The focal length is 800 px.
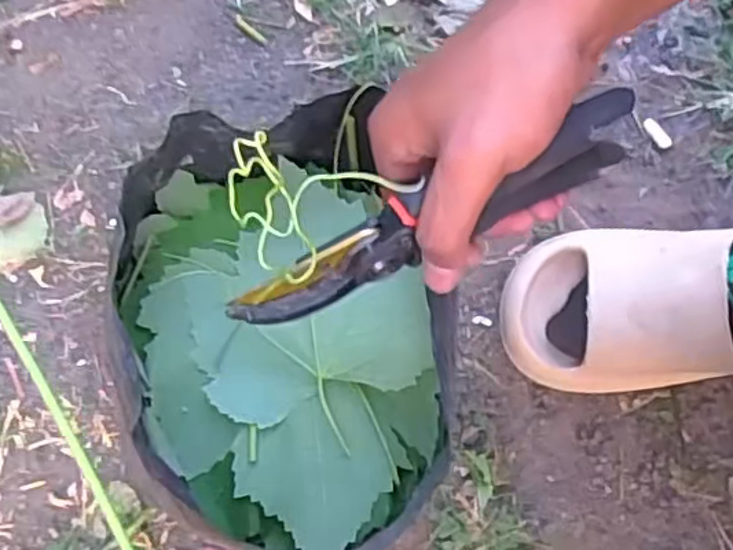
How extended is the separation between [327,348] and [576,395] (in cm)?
23.8

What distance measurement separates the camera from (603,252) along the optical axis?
57.3 cm

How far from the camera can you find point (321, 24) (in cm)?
70.0

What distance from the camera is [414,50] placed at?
0.681 metres

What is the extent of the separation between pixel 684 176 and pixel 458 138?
1.256 feet

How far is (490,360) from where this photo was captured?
60.3cm

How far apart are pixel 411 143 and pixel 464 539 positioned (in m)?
0.327

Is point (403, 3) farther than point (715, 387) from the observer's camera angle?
Yes

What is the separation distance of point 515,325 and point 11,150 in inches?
17.68

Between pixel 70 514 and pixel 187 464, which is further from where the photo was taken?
pixel 70 514

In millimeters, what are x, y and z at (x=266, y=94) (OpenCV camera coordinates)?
(-86, -156, 690)

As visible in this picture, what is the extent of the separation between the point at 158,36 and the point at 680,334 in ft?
1.659

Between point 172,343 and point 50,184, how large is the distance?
0.923 ft

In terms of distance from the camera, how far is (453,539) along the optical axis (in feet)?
1.851

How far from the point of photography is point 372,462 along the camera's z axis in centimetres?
43.3

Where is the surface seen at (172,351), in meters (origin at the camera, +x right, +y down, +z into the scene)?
(-0.113, 0.044, 0.466)

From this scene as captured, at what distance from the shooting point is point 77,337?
24.98 inches

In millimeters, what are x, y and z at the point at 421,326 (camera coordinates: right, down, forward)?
(30, 28, 431)

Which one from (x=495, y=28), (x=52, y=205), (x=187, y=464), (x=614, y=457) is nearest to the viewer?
(x=495, y=28)

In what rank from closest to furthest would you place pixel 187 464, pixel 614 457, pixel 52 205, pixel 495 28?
pixel 495 28 < pixel 187 464 < pixel 614 457 < pixel 52 205

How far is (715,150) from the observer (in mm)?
631

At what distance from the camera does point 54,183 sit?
2.211 ft
